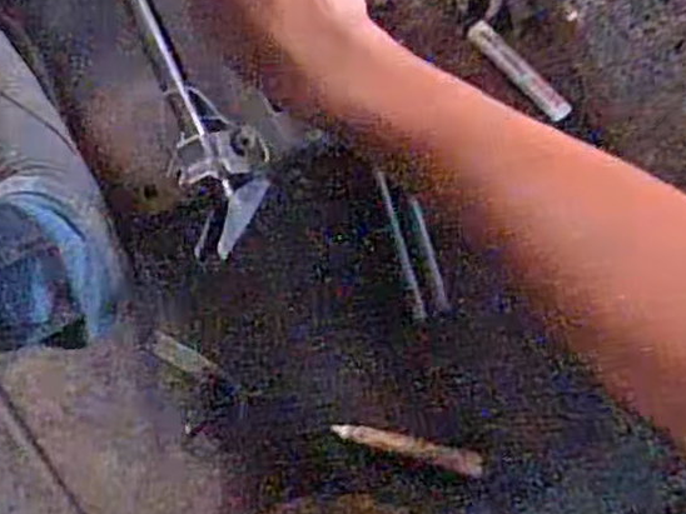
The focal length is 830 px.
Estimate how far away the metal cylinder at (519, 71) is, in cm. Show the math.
Endpoints: (471, 25), (566, 119)
Actual size ~ 10.3 cm
Size in the image = sqrt((566 - 471)**2 + (119 - 25)**2) = 134 px
Distance from the camera = focal length * actual size / size in the image = 830 * 10.3 / 134 = 63.8 cm
